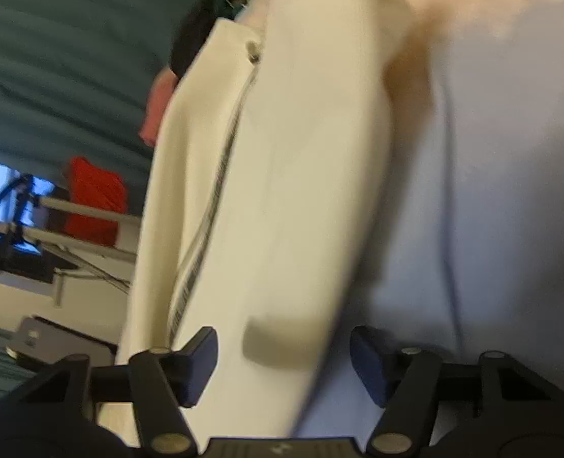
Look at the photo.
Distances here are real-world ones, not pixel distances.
Straight-line distance, the spot at x=67, y=51 to the spot at x=16, y=232? A rough figure will do.
29 in

What depth does the camera see the spot at x=133, y=141 at? A rough figure will do.
54 in

Need to know the nearer one: the spot at x=29, y=67 or the spot at x=16, y=232.
the spot at x=16, y=232

How far is the spot at x=17, y=104 from me, looking through this camera? A rough figure will do.
44 in

From the camera, how far is the spot at x=65, y=98? A rough figure will do.
47 in

